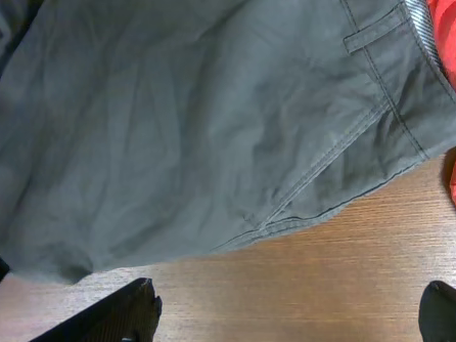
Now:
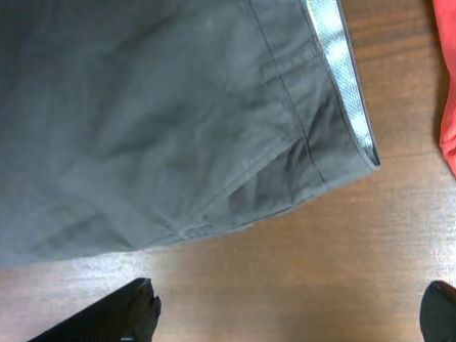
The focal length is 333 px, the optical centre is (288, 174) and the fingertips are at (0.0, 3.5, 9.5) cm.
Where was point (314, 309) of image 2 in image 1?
out of view
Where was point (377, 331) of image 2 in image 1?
out of view
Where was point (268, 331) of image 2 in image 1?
out of view
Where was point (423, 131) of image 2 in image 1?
[431, 177]
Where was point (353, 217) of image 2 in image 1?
[360, 258]
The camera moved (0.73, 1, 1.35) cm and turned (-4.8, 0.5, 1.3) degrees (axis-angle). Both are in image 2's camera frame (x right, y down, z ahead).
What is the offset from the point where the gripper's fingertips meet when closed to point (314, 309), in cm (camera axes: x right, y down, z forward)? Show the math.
In image 1: out of view, so can't triangulate
Depth by eye: about 30.6 cm
Right of the camera = (x - centre x) * depth / focal length = (314 - 288) * 30.6 / 333 = 2.4 cm
Down from the camera = (y - centre y) * depth / focal length = (309 - 174) * 30.6 / 333 = 12.4 cm
From the fingertips = (right, down, depth) - fingertips = (2.4, 12.4, 30.6) - (0.0, 3.5, 9.5) = (2.4, 8.9, 21.1) cm
Would the fingertips close on that exact spot? no
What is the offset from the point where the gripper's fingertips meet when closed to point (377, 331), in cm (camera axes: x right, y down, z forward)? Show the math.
In image 1: out of view, so can't triangulate
Depth by eye: about 30.1 cm
Right of the camera: about 8.2 cm
Down from the camera: about 14.2 cm
From the fingertips = (right, down, depth) - fingertips = (8.2, 14.2, 30.1) - (0.0, 3.5, 9.5) = (8.2, 10.7, 20.6) cm
Would the fingertips close on that exact spot? no
